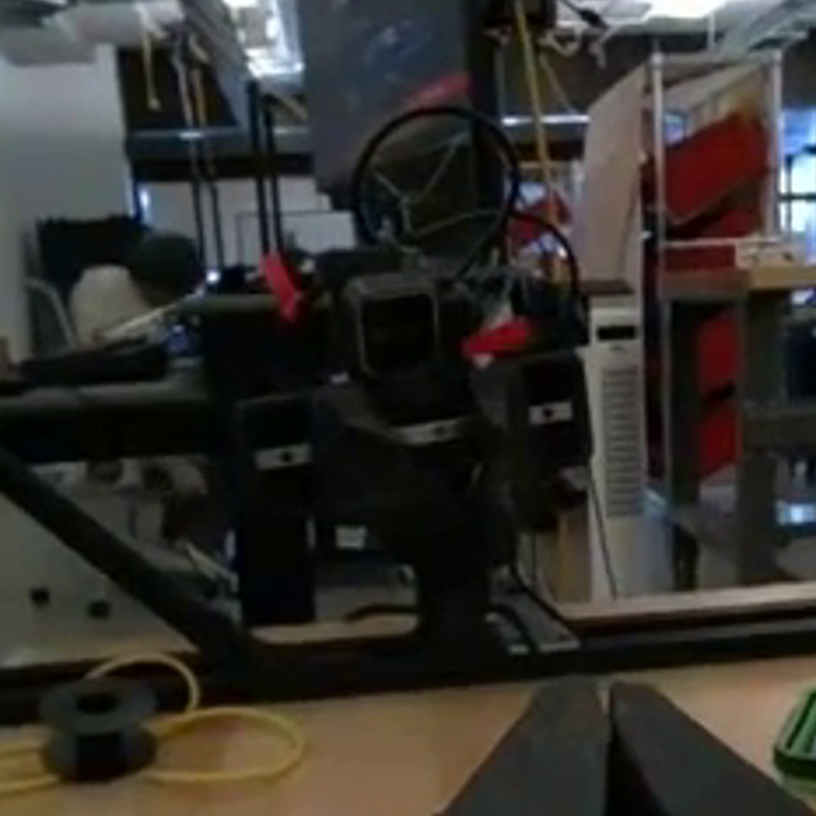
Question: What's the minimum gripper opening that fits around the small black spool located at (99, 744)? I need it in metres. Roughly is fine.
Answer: 0.06 metres

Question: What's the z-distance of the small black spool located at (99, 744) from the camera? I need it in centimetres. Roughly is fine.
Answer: 65 centimetres

